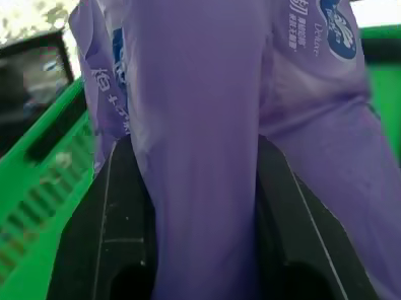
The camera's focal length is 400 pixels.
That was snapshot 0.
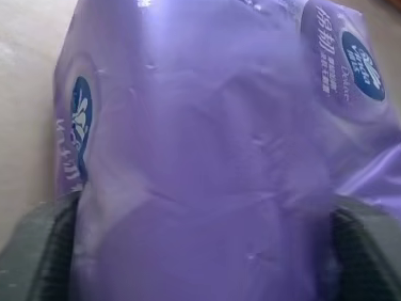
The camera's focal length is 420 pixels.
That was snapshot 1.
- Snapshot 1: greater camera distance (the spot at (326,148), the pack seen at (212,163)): The spot at (326,148).
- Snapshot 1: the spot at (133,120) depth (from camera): 0.08 metres.
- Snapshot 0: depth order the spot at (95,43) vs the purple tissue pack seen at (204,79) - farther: The spot at (95,43).
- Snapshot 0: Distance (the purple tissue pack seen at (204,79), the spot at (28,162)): 0.27 metres.
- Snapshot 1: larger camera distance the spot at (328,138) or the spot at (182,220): The spot at (328,138).
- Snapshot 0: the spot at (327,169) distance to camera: 0.11 metres.
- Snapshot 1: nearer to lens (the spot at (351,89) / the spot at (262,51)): The spot at (262,51).
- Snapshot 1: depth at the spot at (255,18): 0.11 metres.
